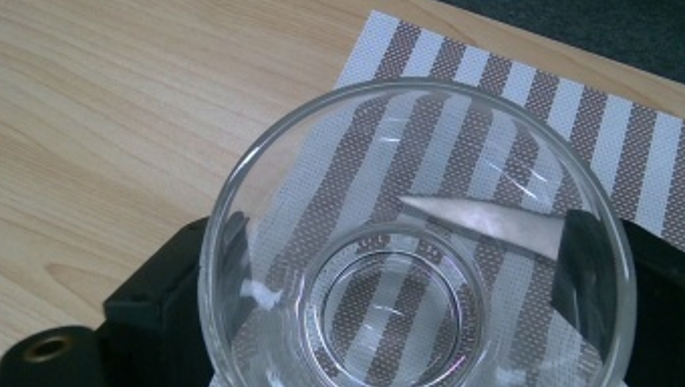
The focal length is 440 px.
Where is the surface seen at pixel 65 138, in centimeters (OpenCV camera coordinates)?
(-11.9, -2.4, 19.4)

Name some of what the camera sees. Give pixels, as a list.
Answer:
- clear glass (414, 265)

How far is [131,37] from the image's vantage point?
0.696ft

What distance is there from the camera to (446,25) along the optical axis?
8.26 inches

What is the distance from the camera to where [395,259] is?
0.534ft

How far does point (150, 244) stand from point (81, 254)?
27 mm

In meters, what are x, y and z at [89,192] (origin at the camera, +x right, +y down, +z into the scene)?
(-0.104, 0.000, 0.185)

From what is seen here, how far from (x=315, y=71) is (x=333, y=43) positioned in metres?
0.018

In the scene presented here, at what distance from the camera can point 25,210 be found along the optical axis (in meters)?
0.183

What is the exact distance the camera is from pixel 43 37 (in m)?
0.214

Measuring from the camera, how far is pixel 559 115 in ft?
0.625

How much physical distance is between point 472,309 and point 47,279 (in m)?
0.161

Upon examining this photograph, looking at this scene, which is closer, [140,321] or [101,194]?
[140,321]

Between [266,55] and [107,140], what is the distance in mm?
79

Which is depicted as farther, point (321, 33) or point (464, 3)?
point (464, 3)

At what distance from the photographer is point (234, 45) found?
8.23 inches

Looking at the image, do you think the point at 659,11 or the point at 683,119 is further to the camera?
the point at 659,11

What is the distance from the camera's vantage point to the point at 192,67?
0.674ft
